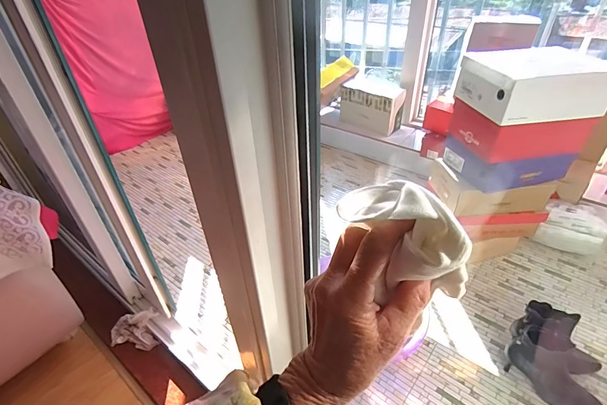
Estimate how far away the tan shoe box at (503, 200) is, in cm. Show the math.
Edges: (428, 180), (547, 203)
Actual size ≈ 42.0 cm
Apparent size = √((547 - 428)² + (203 - 180)²) = 121 px
Focal length ≈ 350 px
Distance from the camera = focal length · actual size / apparent size = 350 · 42.0 / 121 = 121.5 cm
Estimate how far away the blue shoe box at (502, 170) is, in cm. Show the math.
Edges: (443, 158), (565, 175)
Actual size ≈ 40.6 cm
Apparent size = √((565 - 443)² + (175 - 158)²) = 123 px
Distance from the camera = focal length · actual size / apparent size = 350 · 40.6 / 123 = 115.5 cm
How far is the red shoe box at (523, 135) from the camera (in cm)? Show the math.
Edges: (449, 128), (585, 144)
Actual size ≈ 42.1 cm
Apparent size = √((585 - 449)² + (144 - 128)²) = 137 px
Distance from the camera = focal length · actual size / apparent size = 350 · 42.1 / 137 = 107.6 cm
